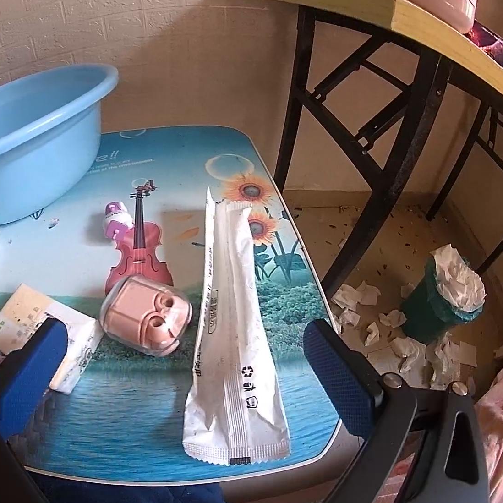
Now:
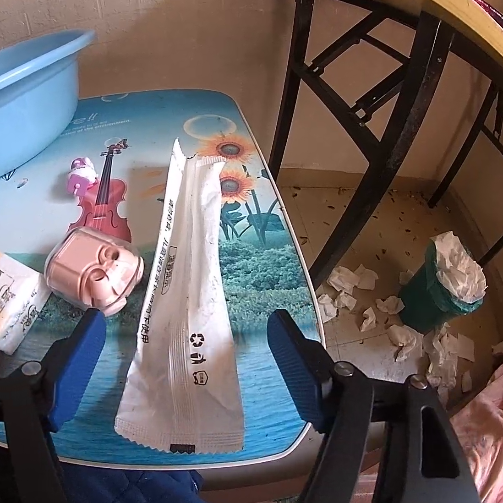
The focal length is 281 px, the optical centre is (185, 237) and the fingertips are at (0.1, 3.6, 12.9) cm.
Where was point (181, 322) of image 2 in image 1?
[233, 358]
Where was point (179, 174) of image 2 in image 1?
[212, 220]
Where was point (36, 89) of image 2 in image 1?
[66, 133]
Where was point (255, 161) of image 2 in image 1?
[275, 202]
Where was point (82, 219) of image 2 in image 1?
[123, 263]
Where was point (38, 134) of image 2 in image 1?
[67, 175]
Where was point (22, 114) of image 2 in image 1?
[52, 157]
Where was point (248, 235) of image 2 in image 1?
[275, 275]
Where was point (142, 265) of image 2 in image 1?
[191, 309]
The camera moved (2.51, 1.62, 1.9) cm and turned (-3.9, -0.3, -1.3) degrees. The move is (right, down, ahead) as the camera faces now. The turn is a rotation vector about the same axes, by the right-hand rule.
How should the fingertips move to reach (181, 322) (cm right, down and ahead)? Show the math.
In image 1: (233, 358)
Lens distortion: large, but it has little effect on this depth
Corrected for the turn = (233, 358) rotated by (3.9, 0.3, 1.3) degrees = (231, 337)
Parallax in x = 231 - 181 = 50 px
Pixels from centre = 231 - 185 = 46 px
Depth = (focal length × move right - pixels from centre × move ahead) / parallax = (281 × 2.51 - 46 × 1.9) / 50 = (705.31 - 87.4) / 50 = 617.91 / 50 = 12.4 cm
Right of the camera ≈ -0.2 cm
Down from the camera ≈ 3.9 cm
Offset = (right, down, depth) - fingertips = (-0.2, 3.9, 12.4) - (0.1, 3.6, 12.9) = (-0.3, 0.3, -0.5) cm
Would closing now pinch that exact spot? yes
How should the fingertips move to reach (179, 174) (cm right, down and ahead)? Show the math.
In image 1: (212, 220)
Lens distortion: small
Corrected for the turn = (212, 220) rotated by (3.9, 0.3, 1.3) degrees = (214, 201)
Parallax in x = 214 - 179 = 35 px
Pixels from centre = 214 - 185 = 29 px
Depth = (focal length × move right - pixels from centre × move ahead) / parallax = (281 × 2.51 - 29 × 1.9) / 35 = (705.31 - 55.1) / 35 = 650.21 / 35 = 18.6 cm
Right of the camera = (x - centre x) × depth / focal length = (179 - 185) × 18.6 / 281 = -0.4 cm
Down from the camera = (y - centre y) × depth / focal length = (174 - 237) × 18.6 / 281 = -4.2 cm
Offset = (right, down, depth) - fingertips = (-0.4, -4.2, 18.6) - (0.1, 3.6, 12.9) = (-0.5, -7.8, 5.7) cm
Would closing now pinch that exact spot? no
